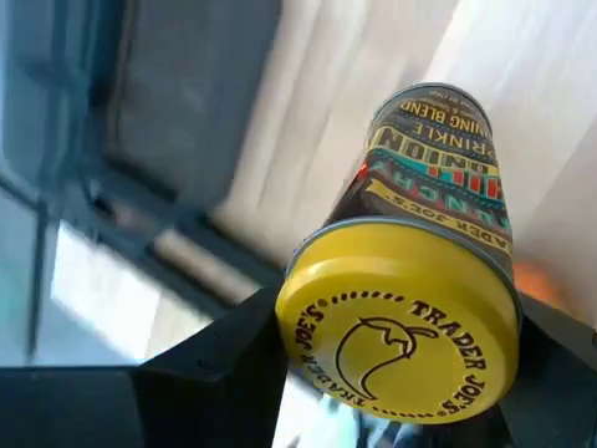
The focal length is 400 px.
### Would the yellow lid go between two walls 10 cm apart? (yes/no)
Yes

